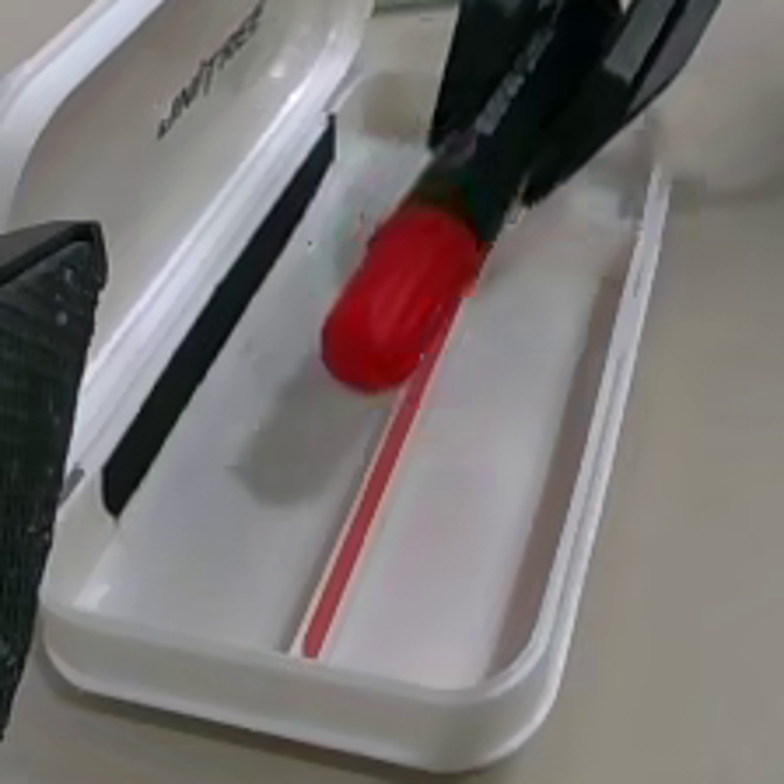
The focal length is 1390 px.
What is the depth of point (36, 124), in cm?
17.2
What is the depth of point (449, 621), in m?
0.229
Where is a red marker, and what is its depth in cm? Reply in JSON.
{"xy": [393, 309], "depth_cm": 24.7}
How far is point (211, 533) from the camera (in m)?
0.240
